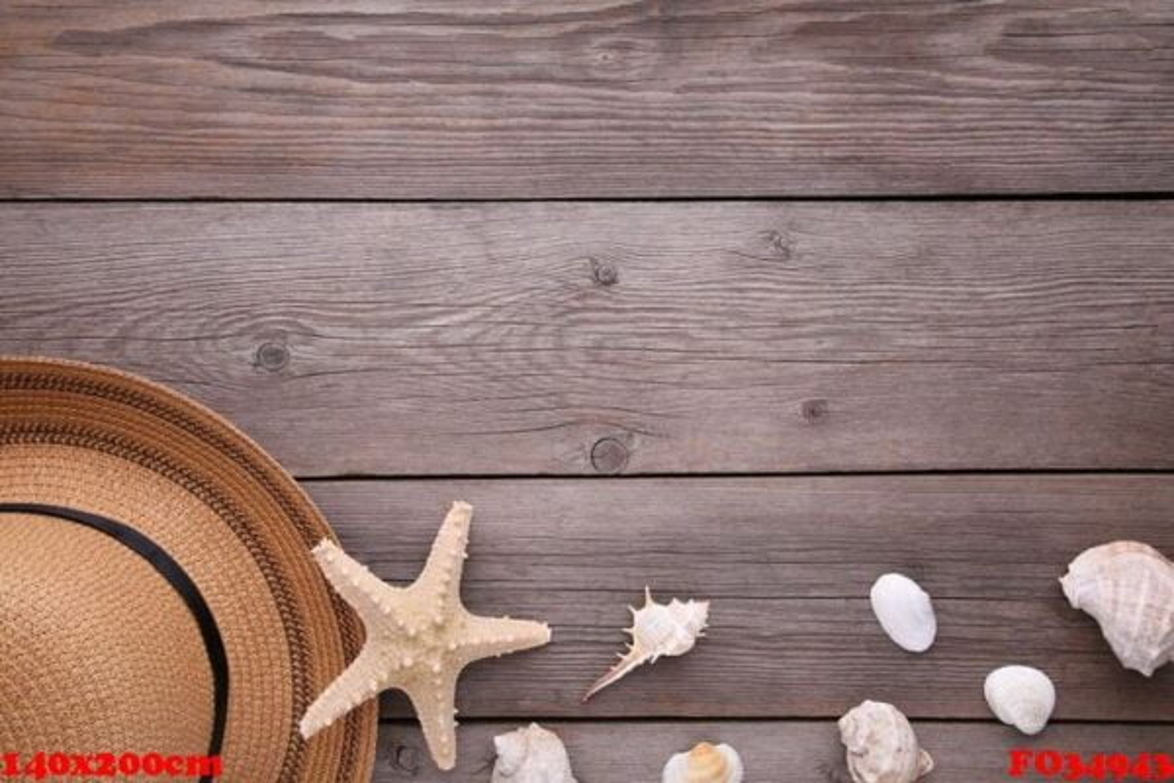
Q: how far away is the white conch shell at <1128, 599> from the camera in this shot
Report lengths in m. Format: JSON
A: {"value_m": 0.918}
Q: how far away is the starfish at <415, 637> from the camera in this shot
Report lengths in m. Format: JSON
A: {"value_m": 0.874}
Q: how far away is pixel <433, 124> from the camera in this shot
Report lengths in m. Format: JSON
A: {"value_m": 0.952}
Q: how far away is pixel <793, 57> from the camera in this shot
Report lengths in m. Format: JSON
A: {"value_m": 0.953}
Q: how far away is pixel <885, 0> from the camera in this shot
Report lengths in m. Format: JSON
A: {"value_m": 0.955}
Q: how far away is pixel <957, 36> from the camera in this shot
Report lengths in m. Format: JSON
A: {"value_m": 0.957}
